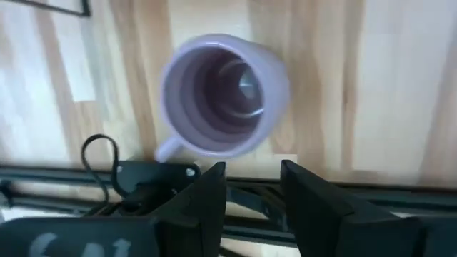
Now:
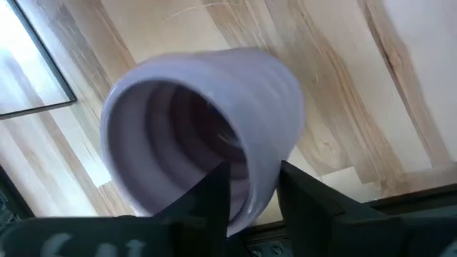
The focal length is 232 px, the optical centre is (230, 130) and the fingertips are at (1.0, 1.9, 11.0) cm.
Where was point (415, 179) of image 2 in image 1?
[329, 173]
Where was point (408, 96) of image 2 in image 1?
[347, 122]
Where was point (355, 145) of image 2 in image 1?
[304, 141]
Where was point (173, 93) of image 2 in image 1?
[209, 62]
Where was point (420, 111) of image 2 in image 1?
[348, 134]
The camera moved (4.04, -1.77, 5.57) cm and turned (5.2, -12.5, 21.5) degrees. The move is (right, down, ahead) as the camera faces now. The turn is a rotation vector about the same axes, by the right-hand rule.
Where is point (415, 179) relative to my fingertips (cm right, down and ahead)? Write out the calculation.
Match in image 1: (329, 173)
Lens distortion: small
Without the rotation = (329, 173) rotated by (-5.2, 12.5, -21.5) degrees = (412, 146)
Parallax in y = 146 - 179 = -33 px
Pixels from centre = 146 - 130 = 16 px
Depth = (focal length * move down - pixels from centre * move ahead) / parallax = (232 * (-1.77) - 16 * 5.57) / (-33) = (-410.64 - 89.12) / (-33) = -499.76 / (-33) = 15.1 cm
Right of the camera = (x - centre x) * depth / focal length = (415 - 230) * 15.1 / 232 = 12.0 cm
Down from the camera = (y - centre y) * depth / focal length = (179 - 130) * 15.1 / 232 = 3.2 cm
From the fingertips = (right, down, depth) - fingertips = (12.0, 3.2, 15.1) - (1.0, 1.9, 11.0) = (11.0, 1.3, 4.1) cm
Between the fingers? no
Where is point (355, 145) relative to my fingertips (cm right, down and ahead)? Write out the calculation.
Match in image 1: (304, 141)
Lens distortion: small
Without the rotation = (304, 141) rotated by (-5.2, 12.5, -21.5) degrees = (367, 123)
Parallax in y = 123 - 145 = -22 px
Pixels from centre = 123 - 130 = -7 px
Depth = (focal length * move down - pixels from centre * move ahead) / parallax = (232 * (-1.77) - (-7) * 5.57) / (-22) = (-410.64 - (-38.99)) / (-22) = -371.65 / (-22) = 16.9 cm
Right of the camera = (x - centre x) * depth / focal length = (355 - 230) * 16.9 / 232 = 9.1 cm
Down from the camera = (y - centre y) * depth / focal length = (145 - 130) * 16.9 / 232 = 1.1 cm
From the fingertips = (right, down, depth) - fingertips = (9.1, 1.1, 16.9) - (1.0, 1.9, 11.0) = (8.1, -0.8, 5.9) cm
Between the fingers? no
